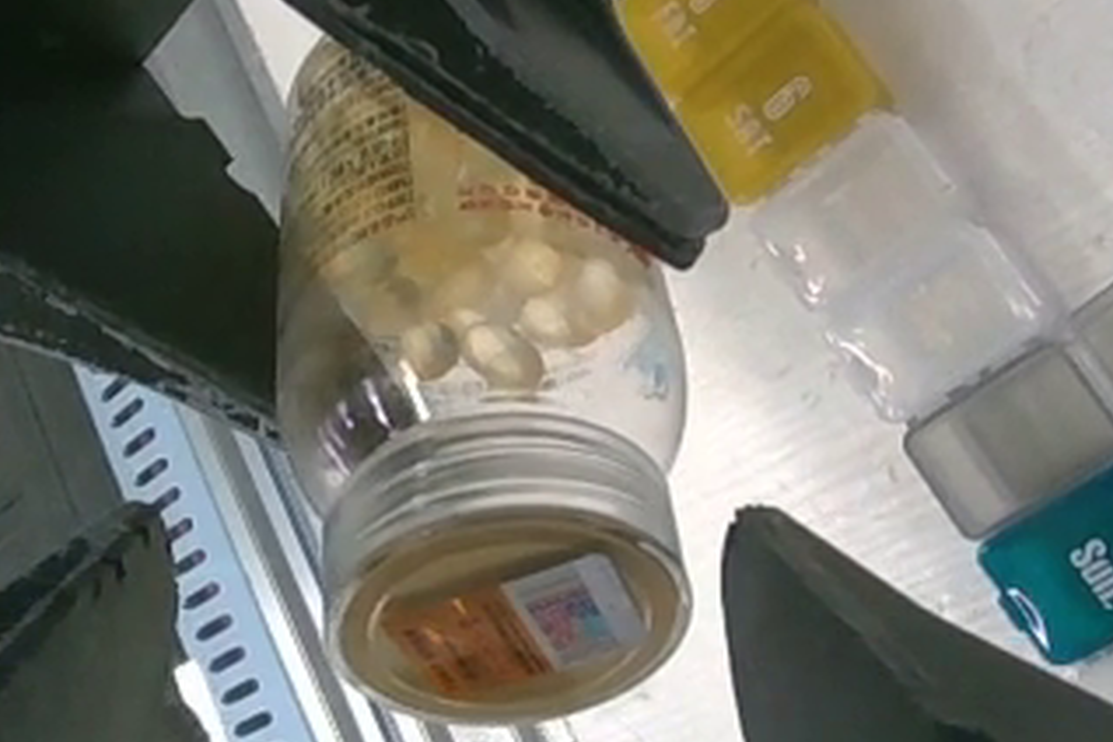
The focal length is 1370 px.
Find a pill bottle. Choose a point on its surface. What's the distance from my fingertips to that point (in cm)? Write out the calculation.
Where the fingertips would meet: at (450, 528), depth ≈ 14.9 cm
Pill bottle: at (477, 348), depth ≈ 14.8 cm
Forward = object depth − fingertip depth = 14.8 − 14.9 = -0.1 cm
Right of the fingertips ≈ 0.3 cm
Down from the fingertips ≈ -2.0 cm
Straight-line distance = √(forward² + right² + down²) = √((-0.1)² + 0.3² + (-2.0)²) = 2.0 cm
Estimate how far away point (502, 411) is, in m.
0.142
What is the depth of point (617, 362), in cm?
15.2
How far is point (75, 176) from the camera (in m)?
0.184
